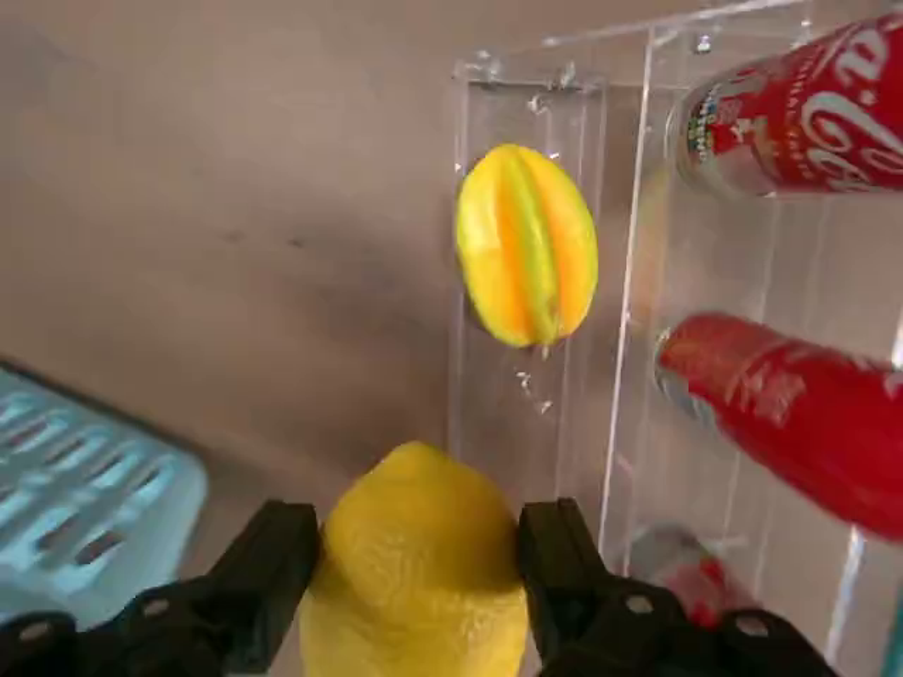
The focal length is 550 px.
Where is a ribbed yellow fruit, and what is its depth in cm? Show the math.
Location: (528, 247)
Edge pixels: (526, 147), (526, 346)
Size in pixels = 346 - 147 = 199 px
True size ≈ 10.0 cm
Depth = focal length × true size / size in pixels = 550 × 10.0 / 199 = 27.6 cm
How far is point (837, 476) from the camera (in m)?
0.162
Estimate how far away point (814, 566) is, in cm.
40.9
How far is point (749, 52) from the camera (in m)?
0.312
